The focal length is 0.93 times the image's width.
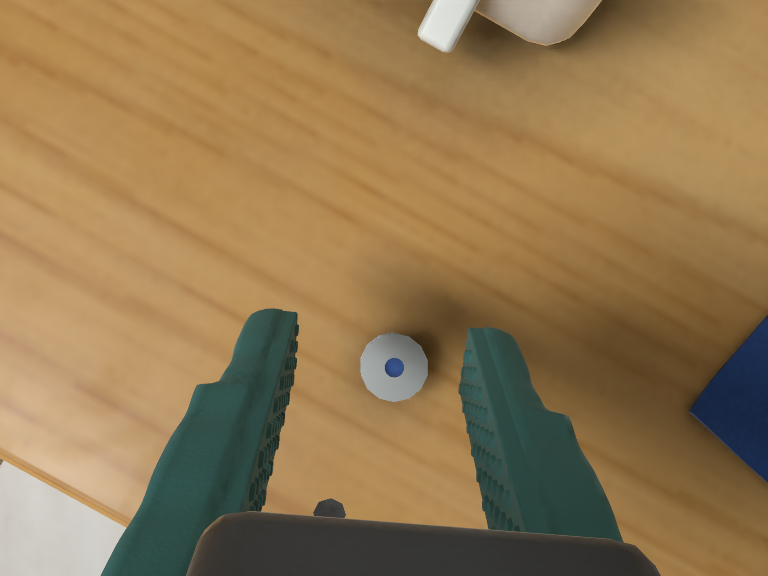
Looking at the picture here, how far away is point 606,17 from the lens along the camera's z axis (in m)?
0.233

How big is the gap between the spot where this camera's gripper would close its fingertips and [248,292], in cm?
7.1

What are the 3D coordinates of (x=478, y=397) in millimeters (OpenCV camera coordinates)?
(19, 22, 142)

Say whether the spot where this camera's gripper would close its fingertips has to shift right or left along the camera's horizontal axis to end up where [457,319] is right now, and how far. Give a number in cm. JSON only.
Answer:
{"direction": "right", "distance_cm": 2.4}

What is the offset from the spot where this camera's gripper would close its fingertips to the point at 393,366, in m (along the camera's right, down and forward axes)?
(0.004, 0.009, 0.047)

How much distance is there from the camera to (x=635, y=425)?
228mm

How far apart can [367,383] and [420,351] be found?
0.018 metres

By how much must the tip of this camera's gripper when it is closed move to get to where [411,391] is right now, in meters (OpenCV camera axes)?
(0.009, 0.016, 0.046)

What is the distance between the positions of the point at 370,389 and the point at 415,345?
1.9 cm

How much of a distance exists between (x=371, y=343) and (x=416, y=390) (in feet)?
0.064

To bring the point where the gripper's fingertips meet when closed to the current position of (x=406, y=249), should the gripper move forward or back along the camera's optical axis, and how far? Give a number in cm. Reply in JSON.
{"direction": "forward", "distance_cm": 5.9}

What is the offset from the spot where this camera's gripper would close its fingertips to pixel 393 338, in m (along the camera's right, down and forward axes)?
(0.004, 0.000, 0.046)

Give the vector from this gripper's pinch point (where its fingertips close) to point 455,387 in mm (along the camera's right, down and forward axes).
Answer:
(23, 17, 58)

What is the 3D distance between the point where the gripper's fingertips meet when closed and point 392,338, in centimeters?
4.6

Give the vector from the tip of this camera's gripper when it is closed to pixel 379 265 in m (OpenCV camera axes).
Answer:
(-0.001, -0.022, 0.058)

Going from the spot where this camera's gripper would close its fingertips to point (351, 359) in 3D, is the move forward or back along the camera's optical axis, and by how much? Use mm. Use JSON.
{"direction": "forward", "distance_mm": 57}

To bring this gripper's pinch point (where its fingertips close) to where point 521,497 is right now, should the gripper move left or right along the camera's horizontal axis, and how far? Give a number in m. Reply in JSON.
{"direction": "right", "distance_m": 0.021}

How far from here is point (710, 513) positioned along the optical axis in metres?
0.228

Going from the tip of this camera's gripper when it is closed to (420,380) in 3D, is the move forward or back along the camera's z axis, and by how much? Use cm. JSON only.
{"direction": "forward", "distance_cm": 4.6}

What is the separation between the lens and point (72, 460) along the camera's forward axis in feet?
0.722
